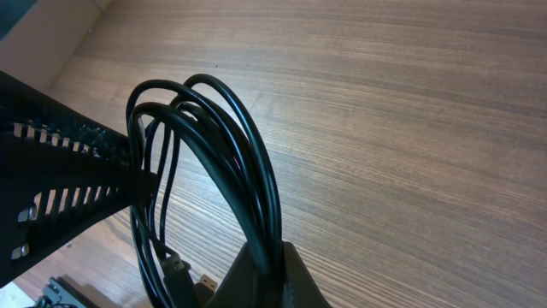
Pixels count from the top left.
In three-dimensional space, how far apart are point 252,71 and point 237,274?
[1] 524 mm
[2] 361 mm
1
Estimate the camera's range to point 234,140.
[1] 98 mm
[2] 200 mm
1
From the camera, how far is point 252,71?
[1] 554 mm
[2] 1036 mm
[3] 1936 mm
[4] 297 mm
1
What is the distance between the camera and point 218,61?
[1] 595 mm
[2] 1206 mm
1
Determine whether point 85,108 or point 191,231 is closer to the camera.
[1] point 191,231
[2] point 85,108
1
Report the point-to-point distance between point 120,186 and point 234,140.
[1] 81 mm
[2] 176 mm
1
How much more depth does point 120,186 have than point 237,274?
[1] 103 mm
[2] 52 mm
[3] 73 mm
3
